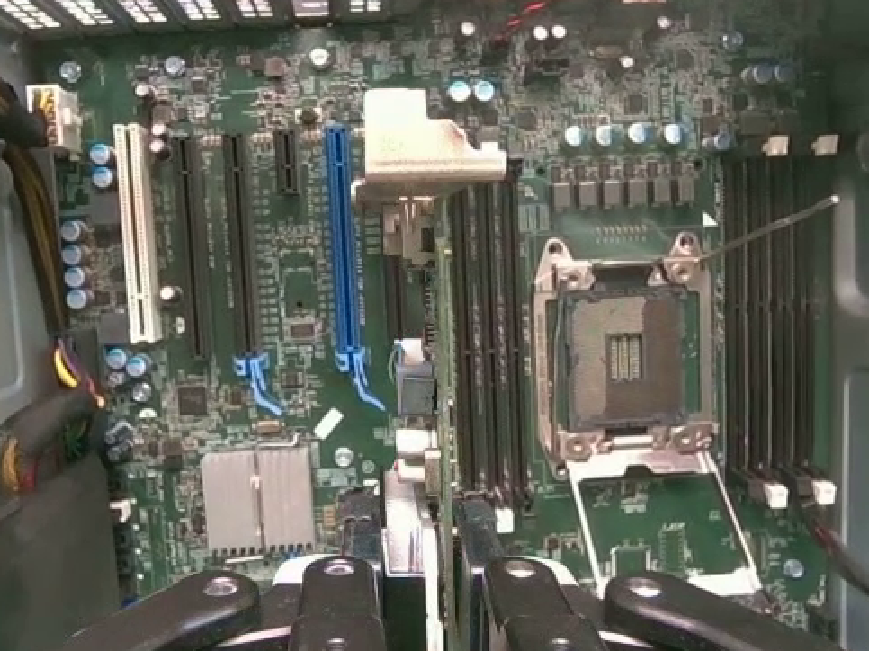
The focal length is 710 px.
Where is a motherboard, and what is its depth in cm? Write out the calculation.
Position in the image: (290, 319)
Endpoints: (101, 346), (824, 289)
Span in the image = √((824 − 101)² + (346 − 289)²) = 725 px
Real span ≈ 30.6 cm
Distance = focal length × real span ÷ span in the image = 710 × 30.6 ÷ 725 = 30.0 cm
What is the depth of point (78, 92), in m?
0.284
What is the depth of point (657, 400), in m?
0.300
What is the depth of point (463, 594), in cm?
11.8
